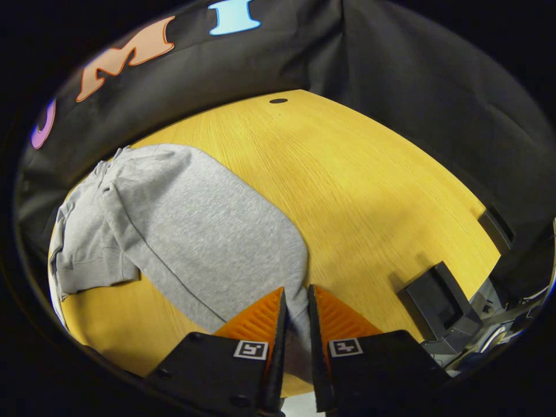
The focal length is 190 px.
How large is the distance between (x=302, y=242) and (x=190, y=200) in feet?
0.478

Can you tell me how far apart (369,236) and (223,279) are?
14.5 centimetres

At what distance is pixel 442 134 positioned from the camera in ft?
1.179

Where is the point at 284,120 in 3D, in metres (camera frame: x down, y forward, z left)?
(-0.221, 0.367, -0.009)

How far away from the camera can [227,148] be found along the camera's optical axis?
0.316 meters

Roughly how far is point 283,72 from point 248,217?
63.3cm

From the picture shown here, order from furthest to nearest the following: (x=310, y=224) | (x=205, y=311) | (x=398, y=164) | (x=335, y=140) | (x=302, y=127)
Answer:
(x=302, y=127)
(x=335, y=140)
(x=398, y=164)
(x=310, y=224)
(x=205, y=311)

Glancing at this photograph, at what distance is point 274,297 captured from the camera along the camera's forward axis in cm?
11.8

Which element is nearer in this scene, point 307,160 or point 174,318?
point 174,318

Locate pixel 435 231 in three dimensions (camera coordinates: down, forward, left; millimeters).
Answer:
(28, 152, -177)

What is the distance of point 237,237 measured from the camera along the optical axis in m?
0.176

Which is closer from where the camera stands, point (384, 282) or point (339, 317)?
point (339, 317)

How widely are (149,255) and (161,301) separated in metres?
0.059

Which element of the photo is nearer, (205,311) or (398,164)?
(205,311)

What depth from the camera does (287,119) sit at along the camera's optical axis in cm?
36.9

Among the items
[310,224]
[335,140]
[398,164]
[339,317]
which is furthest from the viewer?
[335,140]

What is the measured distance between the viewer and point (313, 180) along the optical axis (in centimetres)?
22.7

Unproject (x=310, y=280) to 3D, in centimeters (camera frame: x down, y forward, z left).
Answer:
(7.0, 14.7, -2.7)

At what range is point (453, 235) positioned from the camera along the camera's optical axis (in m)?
0.142

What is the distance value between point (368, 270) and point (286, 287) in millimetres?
75

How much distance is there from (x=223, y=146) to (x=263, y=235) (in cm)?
23.7

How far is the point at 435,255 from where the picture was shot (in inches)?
5.32

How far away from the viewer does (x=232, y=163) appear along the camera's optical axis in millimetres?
280
